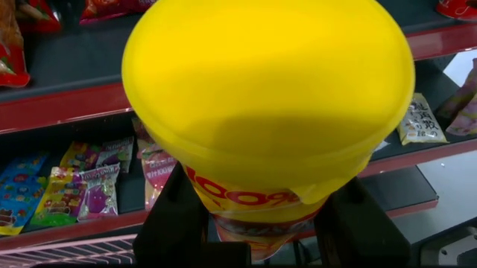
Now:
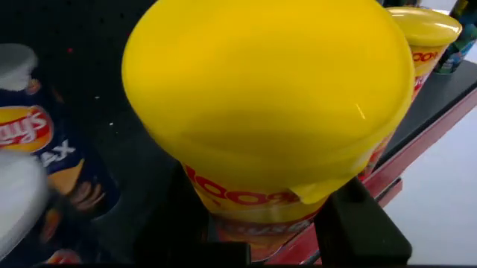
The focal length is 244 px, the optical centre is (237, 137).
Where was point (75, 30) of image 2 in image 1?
out of view
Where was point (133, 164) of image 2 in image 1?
out of view
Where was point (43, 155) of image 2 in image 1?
out of view
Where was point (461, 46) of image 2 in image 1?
out of view
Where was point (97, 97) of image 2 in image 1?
out of view
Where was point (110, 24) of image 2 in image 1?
out of view
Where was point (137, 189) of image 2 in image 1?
out of view
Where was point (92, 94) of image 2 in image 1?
out of view
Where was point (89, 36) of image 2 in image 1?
out of view
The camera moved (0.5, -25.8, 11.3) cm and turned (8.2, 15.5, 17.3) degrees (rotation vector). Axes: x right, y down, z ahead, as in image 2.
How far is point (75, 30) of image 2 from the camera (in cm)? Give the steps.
Match in image 1: out of view, so can't triangulate
Depth by eye ~ 32.2 cm
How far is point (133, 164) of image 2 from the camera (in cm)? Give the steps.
Match in image 1: out of view, so can't triangulate
Depth by eye ~ 38.4 cm
